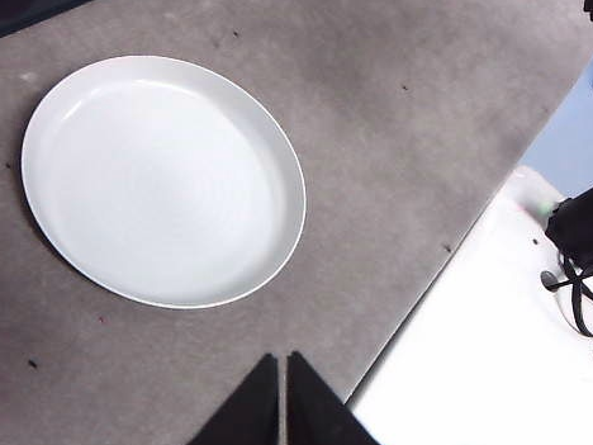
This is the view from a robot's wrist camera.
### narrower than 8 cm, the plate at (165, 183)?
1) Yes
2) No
2)

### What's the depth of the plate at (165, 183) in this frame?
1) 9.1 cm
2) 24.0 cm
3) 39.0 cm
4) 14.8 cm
3)

